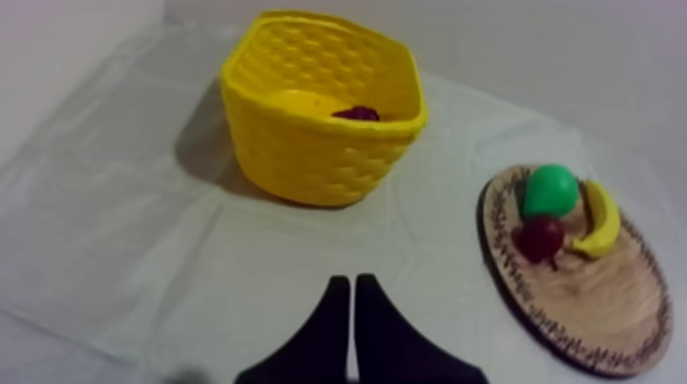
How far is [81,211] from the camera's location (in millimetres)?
326

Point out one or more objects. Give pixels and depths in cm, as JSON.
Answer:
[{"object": "yellow latticed plastic basket", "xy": [307, 153], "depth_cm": 33.3}]

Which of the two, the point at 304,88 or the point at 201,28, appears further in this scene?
the point at 201,28

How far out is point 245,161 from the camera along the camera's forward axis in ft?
1.207

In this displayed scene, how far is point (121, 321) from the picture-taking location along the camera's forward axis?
264 millimetres

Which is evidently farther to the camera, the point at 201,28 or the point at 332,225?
the point at 201,28

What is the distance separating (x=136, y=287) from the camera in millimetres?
289

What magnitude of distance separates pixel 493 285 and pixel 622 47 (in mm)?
561

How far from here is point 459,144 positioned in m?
0.535

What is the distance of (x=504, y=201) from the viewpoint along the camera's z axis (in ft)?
1.477

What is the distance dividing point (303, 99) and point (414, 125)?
226 mm

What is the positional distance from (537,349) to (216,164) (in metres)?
0.376

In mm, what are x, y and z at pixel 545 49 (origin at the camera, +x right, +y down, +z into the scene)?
(362, -261, 606)

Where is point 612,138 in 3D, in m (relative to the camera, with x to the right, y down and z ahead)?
(0.569, -0.120, 0.687)

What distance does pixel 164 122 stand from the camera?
17.37 inches

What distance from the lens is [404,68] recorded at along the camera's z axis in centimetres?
42.9

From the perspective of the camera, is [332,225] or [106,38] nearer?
[332,225]

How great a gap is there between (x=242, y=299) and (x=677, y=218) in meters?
0.756
